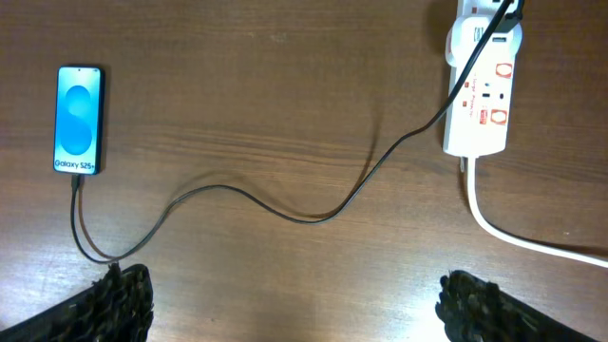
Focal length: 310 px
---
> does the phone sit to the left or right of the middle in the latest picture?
left
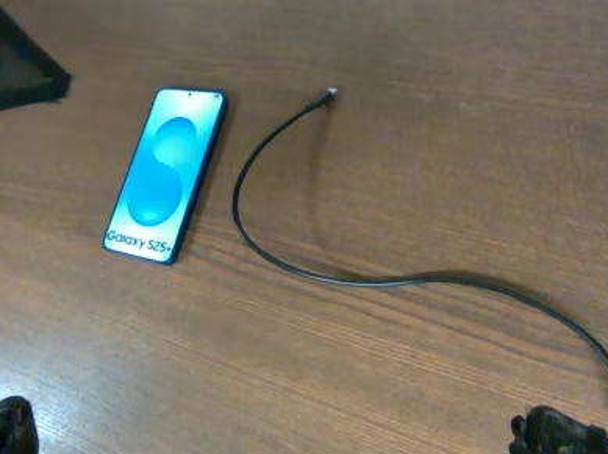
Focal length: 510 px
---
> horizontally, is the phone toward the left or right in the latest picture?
left
